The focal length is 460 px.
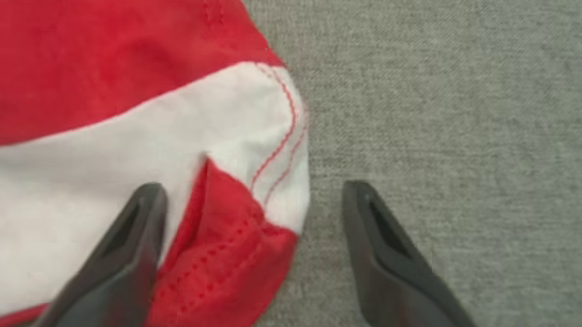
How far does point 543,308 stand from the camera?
9.9 centimetres

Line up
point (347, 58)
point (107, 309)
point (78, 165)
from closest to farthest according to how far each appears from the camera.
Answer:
point (107, 309)
point (78, 165)
point (347, 58)

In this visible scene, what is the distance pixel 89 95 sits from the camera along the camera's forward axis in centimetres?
10.2

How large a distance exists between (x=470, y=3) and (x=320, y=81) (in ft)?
0.193

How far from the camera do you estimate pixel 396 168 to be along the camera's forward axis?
0.362 ft

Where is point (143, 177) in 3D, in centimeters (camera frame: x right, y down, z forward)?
(-3.1, 0.3, 9.6)

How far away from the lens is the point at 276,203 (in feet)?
0.317

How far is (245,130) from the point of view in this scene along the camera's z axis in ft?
0.334

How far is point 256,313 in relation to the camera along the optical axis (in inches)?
3.44

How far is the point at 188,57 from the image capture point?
0.107 m

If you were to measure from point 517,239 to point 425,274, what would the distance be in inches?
1.31

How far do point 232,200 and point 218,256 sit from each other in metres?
0.012

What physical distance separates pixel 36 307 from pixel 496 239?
9.4 cm

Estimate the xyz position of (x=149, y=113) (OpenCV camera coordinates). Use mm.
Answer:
(-31, -11, 100)

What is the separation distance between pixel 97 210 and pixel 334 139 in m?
0.056

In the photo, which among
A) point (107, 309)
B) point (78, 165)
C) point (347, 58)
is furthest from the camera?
point (347, 58)

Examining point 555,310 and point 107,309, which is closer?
point 107,309

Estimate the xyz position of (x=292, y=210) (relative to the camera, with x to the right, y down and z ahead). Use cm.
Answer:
(0.0, 1.0, 9.8)

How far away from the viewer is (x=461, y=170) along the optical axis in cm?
11.3

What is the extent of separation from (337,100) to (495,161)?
1.56 inches

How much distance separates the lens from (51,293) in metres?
0.082

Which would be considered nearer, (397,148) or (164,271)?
(164,271)
